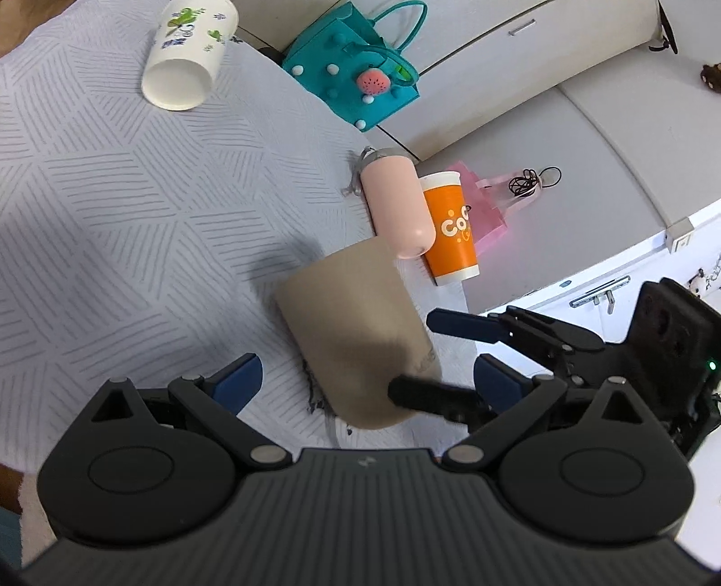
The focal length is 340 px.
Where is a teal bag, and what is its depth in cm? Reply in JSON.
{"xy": [341, 45], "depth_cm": 59.0}
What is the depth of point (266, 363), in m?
0.185
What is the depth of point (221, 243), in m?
0.193
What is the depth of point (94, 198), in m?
0.131
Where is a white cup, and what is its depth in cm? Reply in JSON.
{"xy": [193, 33], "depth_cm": 15.4}
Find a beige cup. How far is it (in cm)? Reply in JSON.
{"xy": [356, 326], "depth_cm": 17.2}
